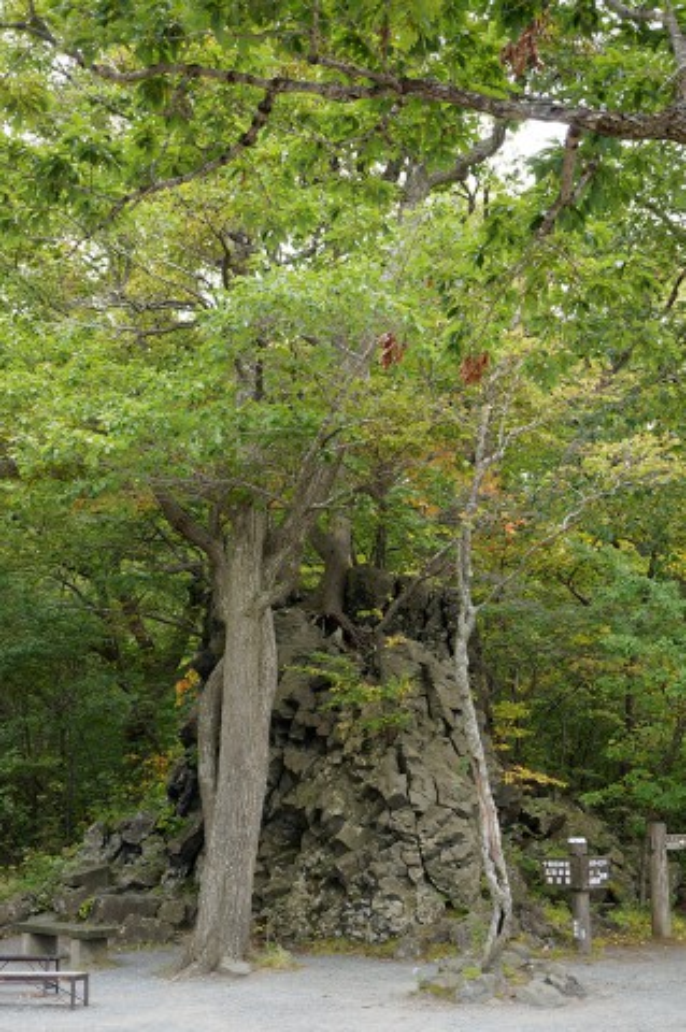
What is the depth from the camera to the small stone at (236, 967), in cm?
1230.5
